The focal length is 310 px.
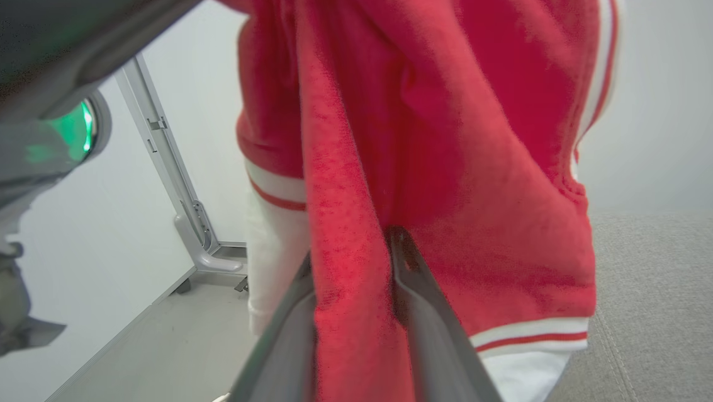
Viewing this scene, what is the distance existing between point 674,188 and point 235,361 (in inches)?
39.73

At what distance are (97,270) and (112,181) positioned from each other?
206mm

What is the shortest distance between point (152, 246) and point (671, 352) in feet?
3.20

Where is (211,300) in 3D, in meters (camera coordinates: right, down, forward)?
(-0.432, 0.299, 0.907)

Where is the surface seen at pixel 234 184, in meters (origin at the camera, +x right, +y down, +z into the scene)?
(-0.365, -0.047, 0.922)

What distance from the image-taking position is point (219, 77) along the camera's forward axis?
78.2 cm

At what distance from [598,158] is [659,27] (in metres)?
0.24

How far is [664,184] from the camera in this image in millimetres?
614

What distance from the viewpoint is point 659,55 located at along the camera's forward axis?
20.93 inches

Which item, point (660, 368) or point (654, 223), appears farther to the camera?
point (654, 223)

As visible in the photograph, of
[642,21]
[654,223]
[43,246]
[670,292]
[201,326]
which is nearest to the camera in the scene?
[670,292]

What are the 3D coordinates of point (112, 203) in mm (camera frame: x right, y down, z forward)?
(-570, 5, 704)

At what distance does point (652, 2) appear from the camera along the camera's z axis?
505 millimetres

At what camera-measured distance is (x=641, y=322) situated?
0.27m

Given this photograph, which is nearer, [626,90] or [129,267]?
[626,90]

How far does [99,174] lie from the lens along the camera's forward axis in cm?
67.9

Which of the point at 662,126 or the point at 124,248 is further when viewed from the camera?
the point at 124,248

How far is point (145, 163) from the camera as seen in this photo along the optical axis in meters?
0.78

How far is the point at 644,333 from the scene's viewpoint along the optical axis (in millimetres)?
259

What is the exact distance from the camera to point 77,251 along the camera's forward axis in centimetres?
63.8

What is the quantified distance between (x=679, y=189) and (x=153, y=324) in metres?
1.31

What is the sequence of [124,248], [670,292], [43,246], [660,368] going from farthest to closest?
[124,248], [43,246], [670,292], [660,368]

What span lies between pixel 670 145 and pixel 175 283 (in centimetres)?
120.7
